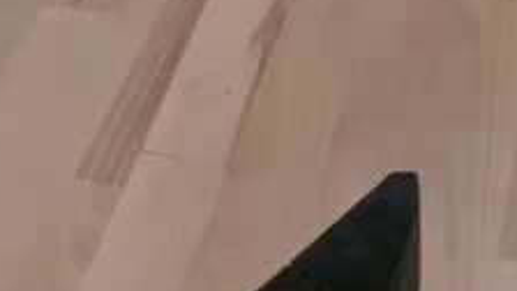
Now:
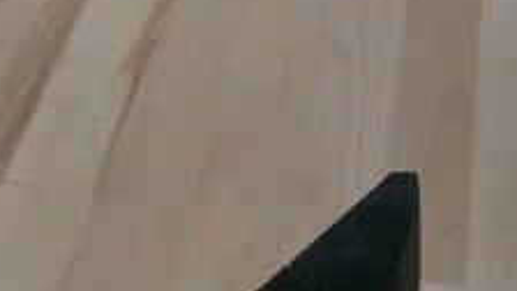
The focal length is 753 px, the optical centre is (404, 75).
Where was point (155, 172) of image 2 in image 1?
[286, 145]
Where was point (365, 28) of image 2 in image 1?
[496, 0]
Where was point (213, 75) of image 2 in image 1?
[341, 48]
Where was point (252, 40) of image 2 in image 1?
[380, 12]
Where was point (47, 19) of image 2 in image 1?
out of view
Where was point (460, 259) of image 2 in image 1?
out of view
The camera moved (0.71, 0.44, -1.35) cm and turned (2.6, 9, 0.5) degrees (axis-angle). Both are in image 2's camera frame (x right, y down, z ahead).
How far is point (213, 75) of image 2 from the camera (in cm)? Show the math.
Same point in image 1: (341, 48)
Lens distortion: small
With the camera's turn undone = (341, 48) rotated by (-2.6, -9, -0.5) degrees = (219, 83)
Parallax in y = 83 - 75 = 8 px, too small to triangulate
Depth by eye ≈ 42.2 cm
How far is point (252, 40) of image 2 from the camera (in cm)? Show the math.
Same point in image 1: (380, 12)
Lens distortion: small
With the camera's turn undone = (380, 12) rotated by (-2.6, -9, -0.5) degrees = (260, 46)
Parallax in x = 260 - 252 = 8 px, too small to triangulate
Depth by eye ≈ 43.9 cm
